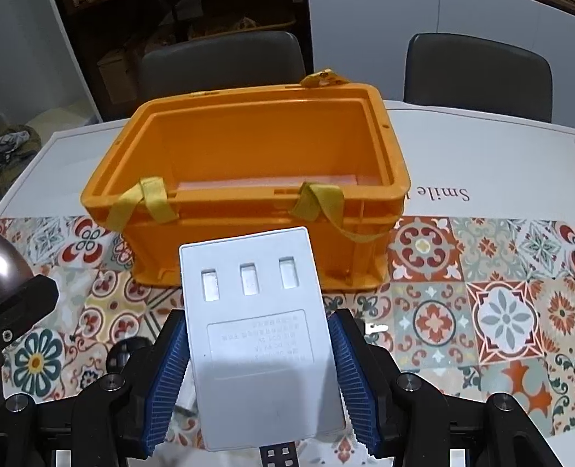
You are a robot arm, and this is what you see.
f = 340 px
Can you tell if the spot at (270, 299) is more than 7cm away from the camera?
yes
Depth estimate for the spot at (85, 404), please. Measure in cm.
The camera is 6.0cm from the spot at (85, 404).
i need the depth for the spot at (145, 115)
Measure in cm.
I'd estimate 37.4cm.
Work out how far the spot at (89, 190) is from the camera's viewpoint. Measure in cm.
28.0cm or so.
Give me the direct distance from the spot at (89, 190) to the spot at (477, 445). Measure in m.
The distance is about 0.334m.
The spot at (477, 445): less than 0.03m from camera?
no
